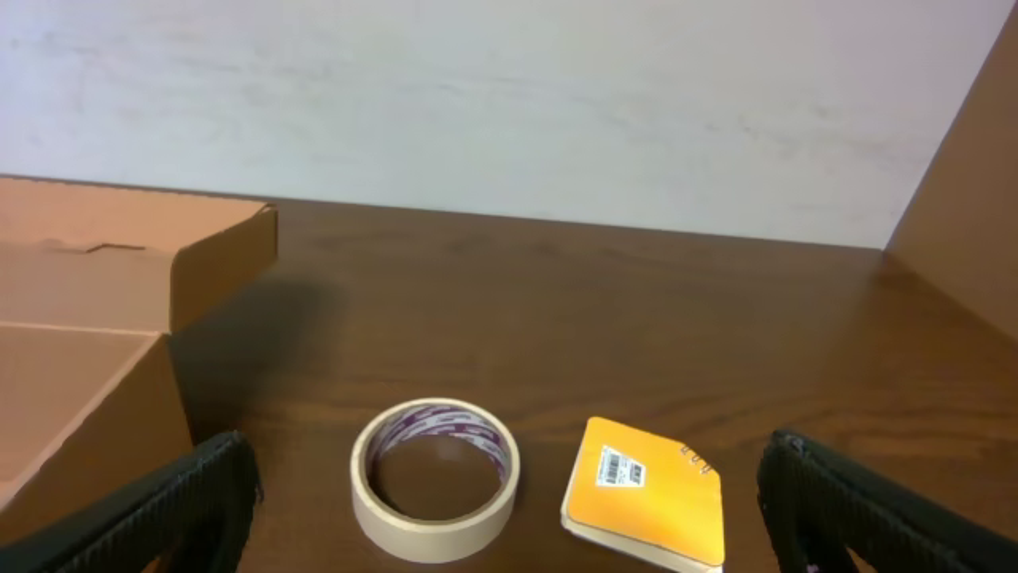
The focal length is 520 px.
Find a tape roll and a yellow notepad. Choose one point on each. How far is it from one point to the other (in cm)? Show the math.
Tape roll: pixel (436, 475), depth ≈ 29.5 cm
Yellow notepad: pixel (646, 494), depth ≈ 27.8 cm
Gap in the image plane ≈ 11.6 cm
Depth gap = 29.5 - 27.8 = 1.7 cm
Total distance = sqrt(gap in the image plane^2 + depth gap^2) = sqrt(11.6^2 + 1.7^2) = 11.7 cm
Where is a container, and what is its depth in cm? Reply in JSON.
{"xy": [88, 374], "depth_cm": 23.1}
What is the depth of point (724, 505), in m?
0.30
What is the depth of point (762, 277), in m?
0.56
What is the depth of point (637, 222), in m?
0.64
